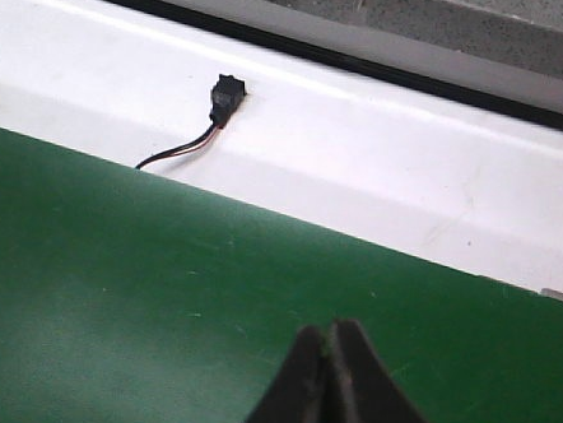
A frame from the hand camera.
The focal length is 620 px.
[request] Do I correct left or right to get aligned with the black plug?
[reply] left
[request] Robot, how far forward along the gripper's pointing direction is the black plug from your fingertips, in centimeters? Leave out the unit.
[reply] 35.3
